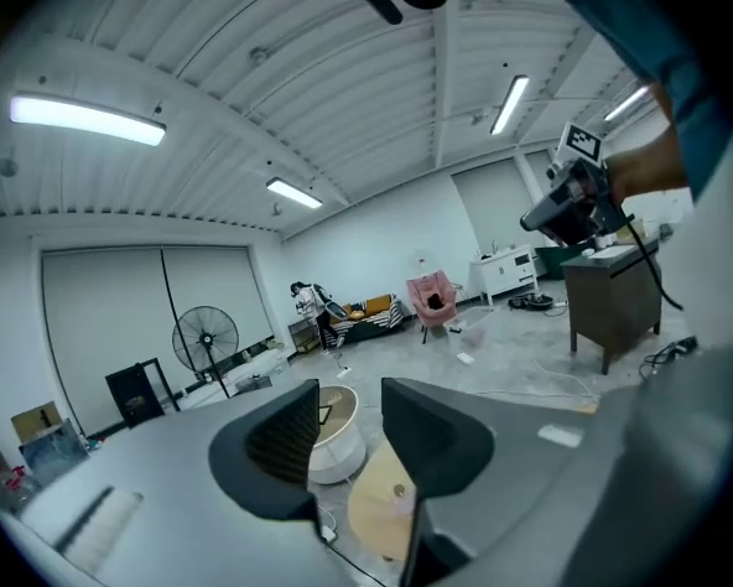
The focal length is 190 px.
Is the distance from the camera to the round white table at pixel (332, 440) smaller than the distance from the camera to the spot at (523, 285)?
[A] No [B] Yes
[B] Yes
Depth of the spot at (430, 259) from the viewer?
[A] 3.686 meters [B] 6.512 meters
[A] 3.686 meters
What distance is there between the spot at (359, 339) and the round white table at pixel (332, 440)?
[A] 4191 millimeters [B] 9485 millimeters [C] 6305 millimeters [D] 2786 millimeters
[D] 2786 millimeters
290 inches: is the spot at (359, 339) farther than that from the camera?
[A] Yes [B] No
[B] No
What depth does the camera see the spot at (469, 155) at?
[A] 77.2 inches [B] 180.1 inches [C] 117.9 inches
[C] 117.9 inches
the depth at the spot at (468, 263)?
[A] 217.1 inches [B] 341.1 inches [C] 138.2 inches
[C] 138.2 inches
